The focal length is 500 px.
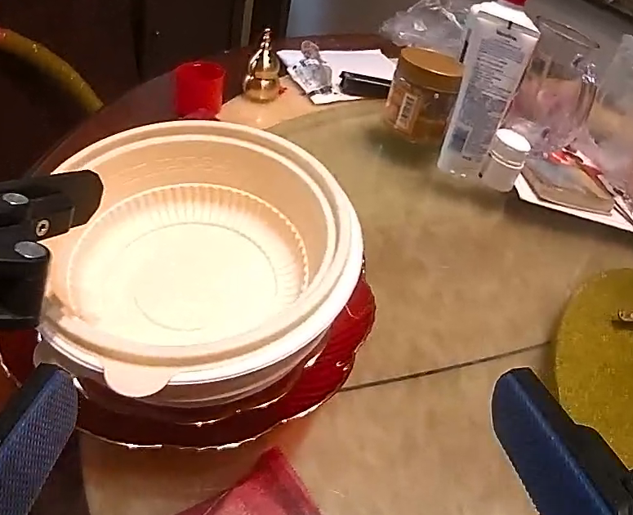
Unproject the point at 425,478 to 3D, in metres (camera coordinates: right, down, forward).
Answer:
(0.064, 0.129, 0.270)

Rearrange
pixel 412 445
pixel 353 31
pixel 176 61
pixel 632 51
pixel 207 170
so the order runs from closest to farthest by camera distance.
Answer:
pixel 207 170
pixel 412 445
pixel 632 51
pixel 176 61
pixel 353 31

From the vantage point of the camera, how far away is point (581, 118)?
444 millimetres

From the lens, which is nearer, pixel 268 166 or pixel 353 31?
pixel 268 166

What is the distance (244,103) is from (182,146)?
315 mm

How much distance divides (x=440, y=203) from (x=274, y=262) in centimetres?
26.6

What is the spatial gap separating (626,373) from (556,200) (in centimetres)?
19.3

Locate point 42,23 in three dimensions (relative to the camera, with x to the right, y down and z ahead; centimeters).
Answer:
(-61.3, -52.5, 92.2)

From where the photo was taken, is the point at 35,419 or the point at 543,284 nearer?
the point at 35,419

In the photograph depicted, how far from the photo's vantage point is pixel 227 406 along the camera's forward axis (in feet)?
0.605

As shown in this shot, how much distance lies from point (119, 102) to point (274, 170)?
346mm

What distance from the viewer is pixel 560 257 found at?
0.441 meters

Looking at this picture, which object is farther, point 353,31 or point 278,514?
point 353,31

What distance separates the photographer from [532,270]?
420 mm

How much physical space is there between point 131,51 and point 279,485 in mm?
1251

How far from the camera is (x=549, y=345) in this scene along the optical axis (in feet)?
1.178

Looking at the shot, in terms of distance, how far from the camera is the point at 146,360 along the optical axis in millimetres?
161

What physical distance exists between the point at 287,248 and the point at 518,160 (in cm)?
28.8

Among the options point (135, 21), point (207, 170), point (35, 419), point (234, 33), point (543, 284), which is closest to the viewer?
point (35, 419)

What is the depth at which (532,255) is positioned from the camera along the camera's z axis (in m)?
0.434

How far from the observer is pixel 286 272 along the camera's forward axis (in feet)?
0.774

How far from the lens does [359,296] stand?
254mm

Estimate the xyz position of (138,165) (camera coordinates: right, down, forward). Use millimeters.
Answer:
(-91, -47, 243)
